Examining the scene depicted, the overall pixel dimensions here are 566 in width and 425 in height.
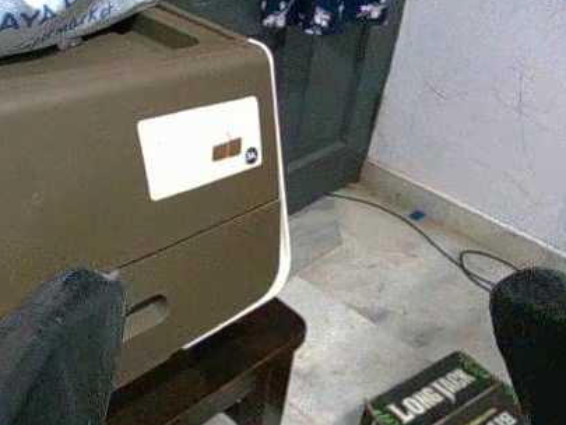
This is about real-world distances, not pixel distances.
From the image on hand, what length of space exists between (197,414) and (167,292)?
17.5 cm

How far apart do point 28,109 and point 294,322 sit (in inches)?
14.00

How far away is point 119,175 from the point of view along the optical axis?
32.7 cm

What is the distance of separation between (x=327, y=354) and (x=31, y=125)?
0.89 metres

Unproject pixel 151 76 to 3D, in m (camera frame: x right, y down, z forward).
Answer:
(-0.077, -0.079, 0.337)

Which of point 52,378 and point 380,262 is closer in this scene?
point 52,378

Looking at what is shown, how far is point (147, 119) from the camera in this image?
0.33 meters

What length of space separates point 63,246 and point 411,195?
130.3 cm

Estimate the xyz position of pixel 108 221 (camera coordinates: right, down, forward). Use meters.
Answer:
(-0.102, 0.006, 0.327)

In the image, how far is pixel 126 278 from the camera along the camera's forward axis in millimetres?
345

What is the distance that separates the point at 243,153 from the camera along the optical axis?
0.39m

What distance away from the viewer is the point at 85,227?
12.55 inches

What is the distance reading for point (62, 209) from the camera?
307 millimetres

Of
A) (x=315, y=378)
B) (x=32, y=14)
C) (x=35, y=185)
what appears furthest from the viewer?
(x=315, y=378)

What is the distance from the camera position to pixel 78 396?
0.253 ft

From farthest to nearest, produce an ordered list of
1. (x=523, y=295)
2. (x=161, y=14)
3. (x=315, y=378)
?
(x=315, y=378), (x=161, y=14), (x=523, y=295)

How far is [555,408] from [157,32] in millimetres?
410

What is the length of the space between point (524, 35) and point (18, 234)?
1.24 meters

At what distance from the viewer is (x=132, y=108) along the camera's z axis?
1.069 feet

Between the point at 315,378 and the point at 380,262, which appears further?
the point at 380,262

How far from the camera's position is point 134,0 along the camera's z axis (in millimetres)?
427

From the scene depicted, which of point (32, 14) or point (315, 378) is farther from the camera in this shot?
point (315, 378)

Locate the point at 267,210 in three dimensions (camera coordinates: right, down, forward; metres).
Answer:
(-0.012, 0.000, 0.422)
